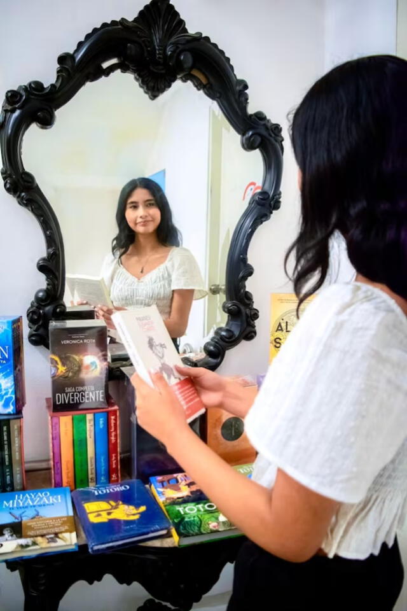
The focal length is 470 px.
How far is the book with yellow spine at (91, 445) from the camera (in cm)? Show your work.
Edge pixels: (90, 413), (91, 486)
True size ≈ 18.6 cm
Size in the image = √((91 - 90)² + (486 - 413)²) = 73 px
Depth = focal length · true size / size in the image = 470 · 18.6 / 73 = 119.8 cm
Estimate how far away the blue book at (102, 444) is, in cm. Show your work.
Edge pixels: (100, 412), (102, 485)
True size ≈ 18.5 cm
Size in the image = √((102 - 100)² + (485 - 412)²) = 73 px
Depth = focal length · true size / size in the image = 470 · 18.5 / 73 = 119.1 cm
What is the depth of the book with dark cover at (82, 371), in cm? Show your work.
Edge pixels: (77, 320), (81, 410)
True size ≈ 22.4 cm
Size in the image = √((81 - 77)² + (410 - 320)²) = 90 px
Depth = focal length · true size / size in the image = 470 · 22.4 / 90 = 117.0 cm
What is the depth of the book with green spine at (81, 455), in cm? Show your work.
Edge pixels: (78, 414), (81, 488)
True size ≈ 18.4 cm
Size in the image = √((81 - 78)² + (488 - 414)²) = 74 px
Depth = focal length · true size / size in the image = 470 · 18.4 / 74 = 116.9 cm
